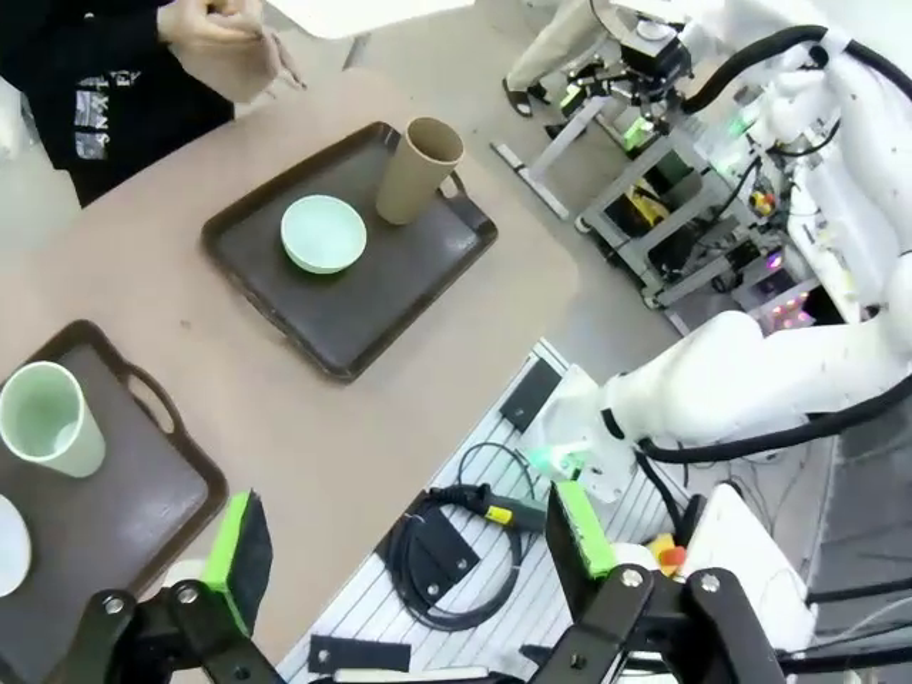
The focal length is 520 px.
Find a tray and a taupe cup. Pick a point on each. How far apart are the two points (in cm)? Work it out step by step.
Tray: at (344, 319), depth ≈ 68.1 cm
Taupe cup: at (429, 170), depth ≈ 64.8 cm
Gap in the image plane ≈ 22.6 cm
Depth gap = 68.1 − 64.8 = 3.3 cm
Total distance = √(gap in the image plane² + depth gap²) = √(22.6² + 3.3²) = 22.8 cm
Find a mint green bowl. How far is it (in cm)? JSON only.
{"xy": [324, 234], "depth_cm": 65.9}
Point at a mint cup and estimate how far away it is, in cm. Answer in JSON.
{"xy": [49, 428], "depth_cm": 44.1}
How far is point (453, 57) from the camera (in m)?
2.457
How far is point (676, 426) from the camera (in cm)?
64.7
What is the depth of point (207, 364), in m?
0.585
